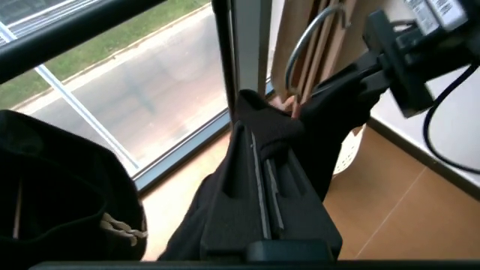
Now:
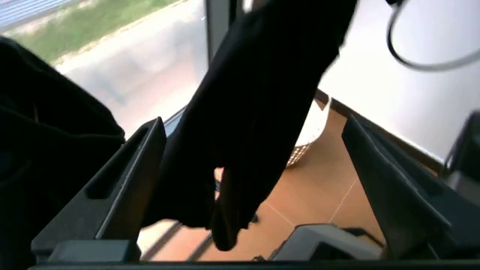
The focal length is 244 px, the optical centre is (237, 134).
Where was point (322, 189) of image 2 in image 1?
[348, 215]
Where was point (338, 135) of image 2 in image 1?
[378, 160]
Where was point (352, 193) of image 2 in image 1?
[384, 228]
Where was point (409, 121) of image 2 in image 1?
[468, 154]
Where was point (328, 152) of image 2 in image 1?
[362, 177]
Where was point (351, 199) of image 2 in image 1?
[380, 232]
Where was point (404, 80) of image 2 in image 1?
[468, 108]
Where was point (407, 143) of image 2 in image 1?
[462, 178]
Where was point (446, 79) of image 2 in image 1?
out of view
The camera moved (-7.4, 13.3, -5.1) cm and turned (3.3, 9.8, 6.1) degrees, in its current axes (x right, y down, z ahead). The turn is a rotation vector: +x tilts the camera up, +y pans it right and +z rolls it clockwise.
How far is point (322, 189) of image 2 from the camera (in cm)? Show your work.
Match in image 1: (348, 215)
Lens distortion: small
Corrected for the turn = (348, 215) rotated by (-3.3, -9.8, -6.1) degrees = (311, 216)
Parallax in y = 216 - 189 = 27 px
Pixels from centre = 216 - 134 = 82 px
Depth = (focal length · move down - pixels from centre · move ahead) / parallax = (244 · 13.3 - 82 · (-5.1)) / 27 = (3245.2 - (-418.2)) / 27 = 3663.4 / 27 = 135.7 cm
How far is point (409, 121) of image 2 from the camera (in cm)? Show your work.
Match in image 1: (468, 154)
Lens distortion: too large to triangulate
Estimated depth ≈ 135.9 cm
